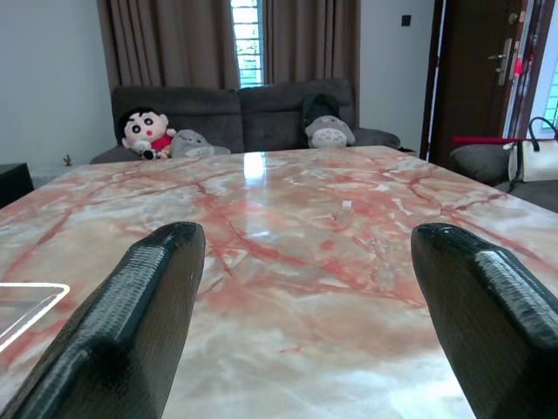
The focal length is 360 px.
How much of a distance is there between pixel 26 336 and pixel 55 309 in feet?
0.116

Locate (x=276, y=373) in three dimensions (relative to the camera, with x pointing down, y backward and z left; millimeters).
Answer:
(115, -243, 2)

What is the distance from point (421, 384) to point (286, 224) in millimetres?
285

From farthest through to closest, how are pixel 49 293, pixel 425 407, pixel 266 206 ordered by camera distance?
pixel 266 206 > pixel 49 293 > pixel 425 407

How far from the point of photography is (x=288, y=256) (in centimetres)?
40.1

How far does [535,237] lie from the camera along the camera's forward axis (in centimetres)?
43.0

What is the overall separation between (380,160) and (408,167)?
0.085 m

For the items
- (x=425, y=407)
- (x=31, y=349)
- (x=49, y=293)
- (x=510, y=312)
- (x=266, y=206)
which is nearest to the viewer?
(x=510, y=312)

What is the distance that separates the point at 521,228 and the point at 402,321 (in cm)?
28.2

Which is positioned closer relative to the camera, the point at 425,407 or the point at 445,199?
the point at 425,407

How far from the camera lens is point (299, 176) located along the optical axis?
0.718 m

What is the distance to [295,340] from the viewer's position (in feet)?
0.893

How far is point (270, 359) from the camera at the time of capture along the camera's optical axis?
25.5cm

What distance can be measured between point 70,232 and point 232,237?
23.4 centimetres

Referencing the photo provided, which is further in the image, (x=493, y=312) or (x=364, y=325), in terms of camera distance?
(x=364, y=325)

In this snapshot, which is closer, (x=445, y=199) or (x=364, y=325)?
(x=364, y=325)

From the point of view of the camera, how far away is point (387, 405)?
0.707ft

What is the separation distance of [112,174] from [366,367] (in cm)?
73.6

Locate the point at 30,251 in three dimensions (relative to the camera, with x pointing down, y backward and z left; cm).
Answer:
(5.7, -43.6, 30.9)

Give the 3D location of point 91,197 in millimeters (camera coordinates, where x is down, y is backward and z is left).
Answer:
(-14, -634, 339)

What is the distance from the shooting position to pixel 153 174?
2.578 feet

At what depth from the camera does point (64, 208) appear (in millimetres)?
588

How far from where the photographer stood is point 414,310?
302 millimetres
